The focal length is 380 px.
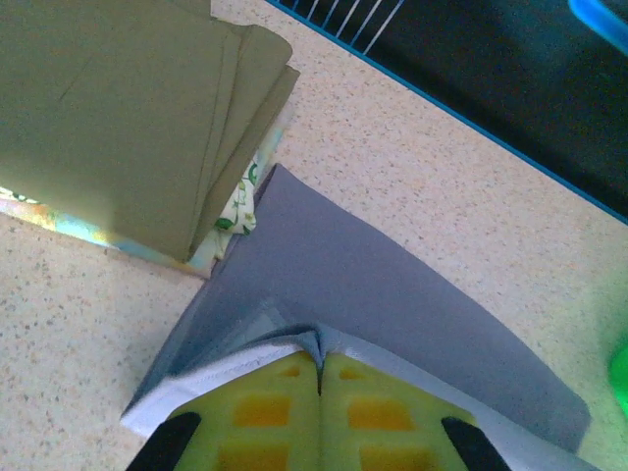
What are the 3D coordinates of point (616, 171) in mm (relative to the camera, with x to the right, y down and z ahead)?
(385, -81, 480)

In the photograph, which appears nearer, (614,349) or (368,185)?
(368,185)

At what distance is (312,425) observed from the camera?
0.061 metres

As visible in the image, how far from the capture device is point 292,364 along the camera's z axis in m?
0.083

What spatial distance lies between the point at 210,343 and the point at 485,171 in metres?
0.358

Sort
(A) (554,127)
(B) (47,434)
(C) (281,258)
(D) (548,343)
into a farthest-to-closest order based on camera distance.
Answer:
(A) (554,127), (D) (548,343), (C) (281,258), (B) (47,434)

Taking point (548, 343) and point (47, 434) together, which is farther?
point (548, 343)

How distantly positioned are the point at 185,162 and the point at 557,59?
374mm

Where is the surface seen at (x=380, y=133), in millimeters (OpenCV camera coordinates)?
(70, -107, 403)

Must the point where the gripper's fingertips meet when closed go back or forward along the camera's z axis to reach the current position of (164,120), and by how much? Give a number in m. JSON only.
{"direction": "forward", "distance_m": 0.157}

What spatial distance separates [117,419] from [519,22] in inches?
18.57

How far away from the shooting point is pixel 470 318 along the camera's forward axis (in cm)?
38.4

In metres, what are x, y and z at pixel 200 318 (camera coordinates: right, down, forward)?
(-0.086, 0.064, 0.291)

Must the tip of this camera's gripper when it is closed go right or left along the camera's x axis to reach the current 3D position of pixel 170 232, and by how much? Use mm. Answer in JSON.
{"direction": "left", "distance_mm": 87}

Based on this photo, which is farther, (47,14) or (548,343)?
(548,343)

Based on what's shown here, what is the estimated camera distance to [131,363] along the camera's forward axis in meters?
0.266

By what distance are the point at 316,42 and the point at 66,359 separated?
0.365 m

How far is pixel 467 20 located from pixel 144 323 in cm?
39.8

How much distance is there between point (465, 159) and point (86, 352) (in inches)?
16.24

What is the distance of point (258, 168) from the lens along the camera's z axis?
0.320 metres

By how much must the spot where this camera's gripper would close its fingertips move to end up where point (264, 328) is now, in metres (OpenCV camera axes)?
(-0.040, 0.039, 0.208)

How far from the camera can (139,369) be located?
0.876 feet

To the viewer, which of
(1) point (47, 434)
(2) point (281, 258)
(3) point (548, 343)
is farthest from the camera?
(3) point (548, 343)

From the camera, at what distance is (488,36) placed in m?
0.378

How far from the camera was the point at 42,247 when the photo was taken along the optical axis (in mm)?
264

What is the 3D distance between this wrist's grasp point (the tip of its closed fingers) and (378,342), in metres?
0.260

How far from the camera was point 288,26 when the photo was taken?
1.296ft
